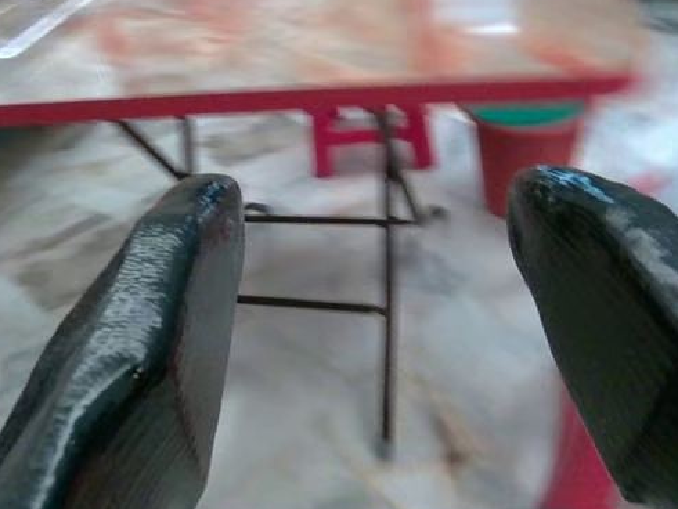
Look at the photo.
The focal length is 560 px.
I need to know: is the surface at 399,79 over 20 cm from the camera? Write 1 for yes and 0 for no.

1

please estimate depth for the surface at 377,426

approx. 94.7 cm

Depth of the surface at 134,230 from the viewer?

approx. 6.9 cm

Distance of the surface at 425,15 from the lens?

approx. 38.5 cm

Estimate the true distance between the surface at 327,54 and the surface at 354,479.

approx. 71.4 cm

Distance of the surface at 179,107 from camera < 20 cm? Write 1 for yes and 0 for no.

0

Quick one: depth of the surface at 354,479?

approx. 88.8 cm

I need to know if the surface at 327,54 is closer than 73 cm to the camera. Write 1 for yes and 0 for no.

1

